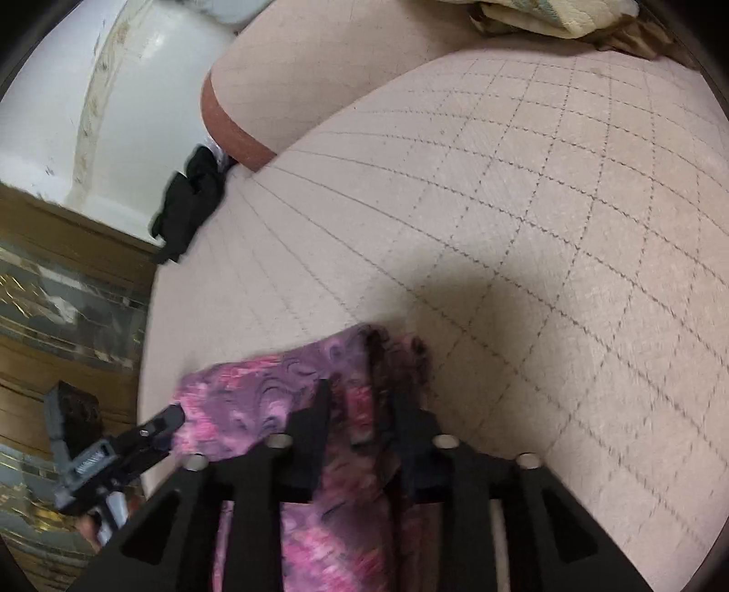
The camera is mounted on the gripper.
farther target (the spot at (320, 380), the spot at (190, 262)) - the spot at (190, 262)
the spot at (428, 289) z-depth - 15.4 cm
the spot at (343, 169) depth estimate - 24.9 cm
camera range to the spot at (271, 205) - 32.8 cm
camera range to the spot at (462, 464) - 6.5 cm
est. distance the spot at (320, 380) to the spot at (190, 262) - 51.3 cm
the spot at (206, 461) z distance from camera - 6.4 cm
